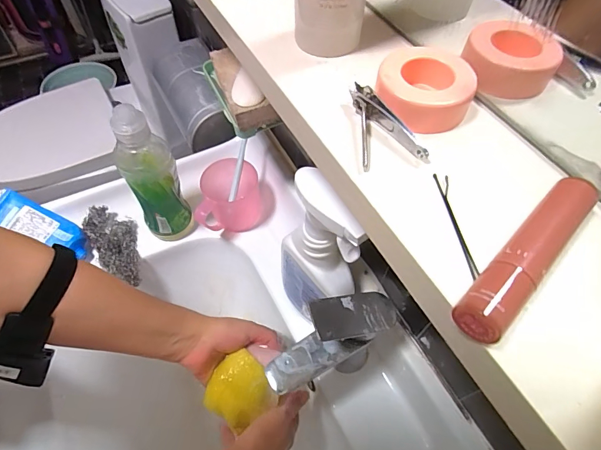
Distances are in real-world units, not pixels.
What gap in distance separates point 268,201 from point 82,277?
34.2 centimetres

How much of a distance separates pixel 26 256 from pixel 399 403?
43.4 cm

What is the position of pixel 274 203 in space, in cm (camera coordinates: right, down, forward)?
(-4.4, -3.5, 63.9)

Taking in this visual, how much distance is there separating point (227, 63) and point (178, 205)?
216 mm

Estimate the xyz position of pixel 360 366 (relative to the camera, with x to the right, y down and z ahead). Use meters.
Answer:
(0.079, 0.188, 0.505)

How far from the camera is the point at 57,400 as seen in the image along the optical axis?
0.48 m

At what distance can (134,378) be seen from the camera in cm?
58.8

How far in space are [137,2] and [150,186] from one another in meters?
0.70

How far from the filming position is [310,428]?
1.927ft

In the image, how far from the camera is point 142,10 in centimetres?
94.2

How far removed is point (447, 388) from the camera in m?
0.42

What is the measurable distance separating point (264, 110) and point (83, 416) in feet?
1.54

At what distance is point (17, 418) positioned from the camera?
1.431 ft

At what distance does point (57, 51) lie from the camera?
2.10 meters

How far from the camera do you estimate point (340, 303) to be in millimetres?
370

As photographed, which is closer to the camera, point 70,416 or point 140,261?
point 70,416

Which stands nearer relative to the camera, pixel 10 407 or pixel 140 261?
pixel 10 407

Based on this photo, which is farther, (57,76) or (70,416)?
(57,76)

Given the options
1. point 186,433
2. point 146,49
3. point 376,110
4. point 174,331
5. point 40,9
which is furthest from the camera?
point 40,9

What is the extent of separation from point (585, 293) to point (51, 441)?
22.23 inches

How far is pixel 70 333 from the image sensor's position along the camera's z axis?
1.137 feet

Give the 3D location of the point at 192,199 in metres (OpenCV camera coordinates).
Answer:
(-0.184, -0.044, 0.645)

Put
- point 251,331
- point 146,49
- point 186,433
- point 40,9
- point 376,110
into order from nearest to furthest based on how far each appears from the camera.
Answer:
point 376,110 < point 251,331 < point 186,433 < point 146,49 < point 40,9
